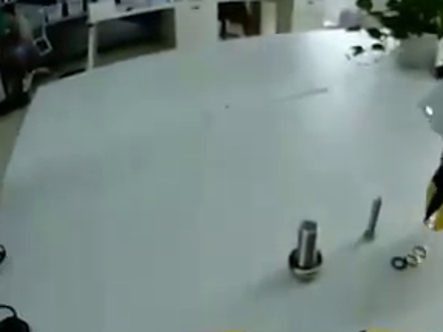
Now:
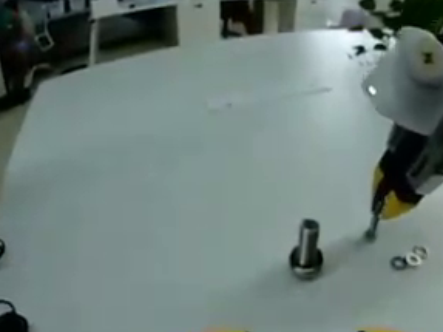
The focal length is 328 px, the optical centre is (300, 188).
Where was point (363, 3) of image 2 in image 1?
[360, 3]
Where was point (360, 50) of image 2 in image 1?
[358, 50]
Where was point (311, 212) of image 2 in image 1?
[309, 213]
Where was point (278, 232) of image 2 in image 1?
[277, 234]
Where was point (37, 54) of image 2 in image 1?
[36, 59]
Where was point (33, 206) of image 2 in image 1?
[32, 210]
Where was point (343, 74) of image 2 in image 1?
[341, 75]
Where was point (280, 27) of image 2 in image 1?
[277, 27]
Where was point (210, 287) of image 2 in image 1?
[210, 290]
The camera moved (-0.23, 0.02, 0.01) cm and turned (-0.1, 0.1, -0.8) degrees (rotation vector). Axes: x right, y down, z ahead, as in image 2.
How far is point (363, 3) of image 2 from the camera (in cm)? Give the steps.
Same point in image 1: (360, 3)
Lens distortion: too large to triangulate
Estimated depth: about 94.3 cm
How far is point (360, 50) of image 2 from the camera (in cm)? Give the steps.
Same point in image 1: (358, 50)
Lens distortion: too large to triangulate
Estimated depth: about 90.9 cm
